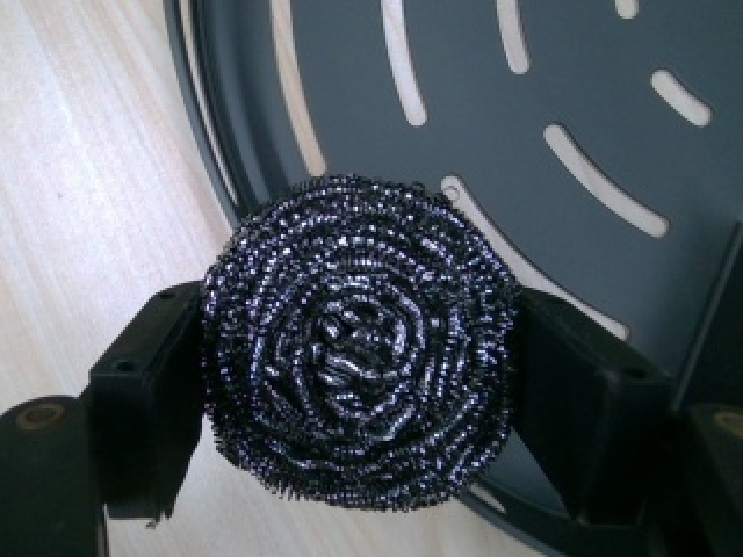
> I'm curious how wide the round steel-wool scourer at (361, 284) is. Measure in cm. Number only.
4.5
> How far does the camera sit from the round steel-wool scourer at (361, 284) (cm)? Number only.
7.0
